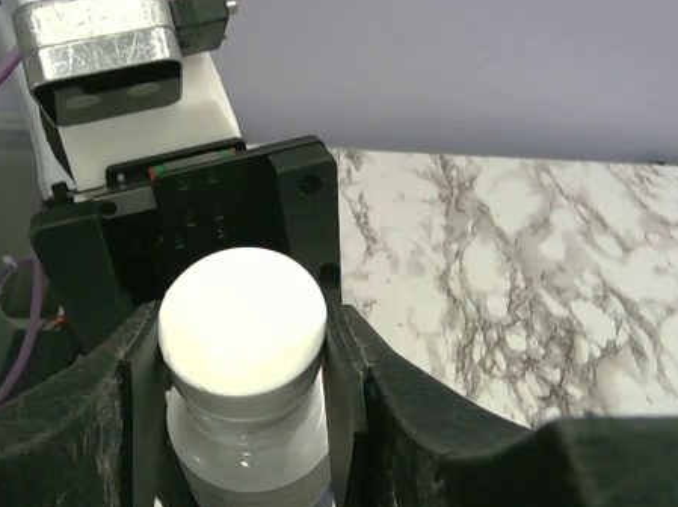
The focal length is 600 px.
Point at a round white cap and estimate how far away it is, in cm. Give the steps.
Pixel: (243, 314)
Edge pixels: (242, 248), (242, 415)
Size in the image = 415 − 248 = 167 px
Physical size ≈ 4.0 cm
Distance from the camera = focal length × physical size ÷ size in the image = 600 × 4.0 ÷ 167 = 14.4 cm
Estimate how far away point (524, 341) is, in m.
0.592
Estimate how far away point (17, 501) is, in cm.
5.0
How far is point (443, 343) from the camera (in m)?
0.583
